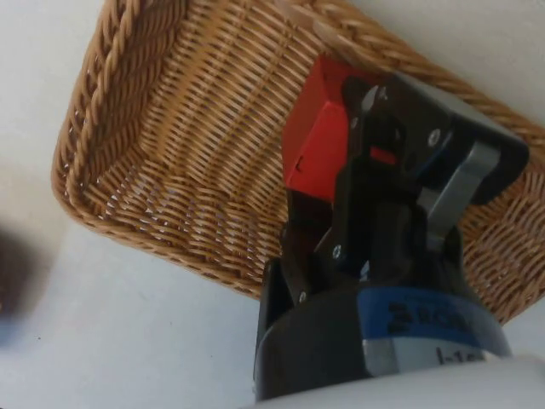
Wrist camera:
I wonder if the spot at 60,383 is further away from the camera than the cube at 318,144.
yes
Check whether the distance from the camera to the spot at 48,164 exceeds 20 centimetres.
yes
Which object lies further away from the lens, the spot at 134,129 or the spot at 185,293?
the spot at 185,293
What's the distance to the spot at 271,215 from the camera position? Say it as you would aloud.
thirty-seven centimetres
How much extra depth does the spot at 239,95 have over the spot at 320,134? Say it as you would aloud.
eight centimetres
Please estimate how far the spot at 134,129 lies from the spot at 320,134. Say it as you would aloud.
fourteen centimetres
